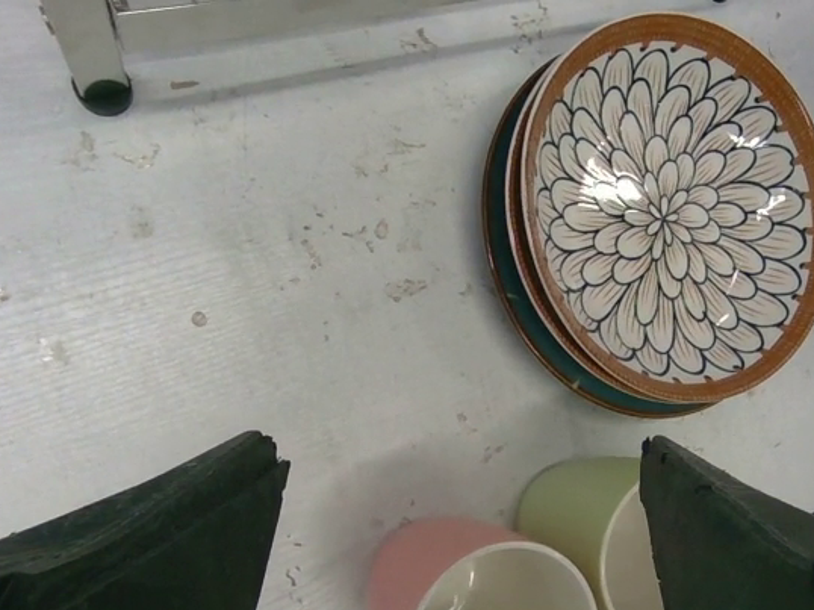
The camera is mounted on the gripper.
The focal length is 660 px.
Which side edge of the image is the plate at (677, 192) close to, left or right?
Right.

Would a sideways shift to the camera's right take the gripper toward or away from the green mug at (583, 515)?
Toward.

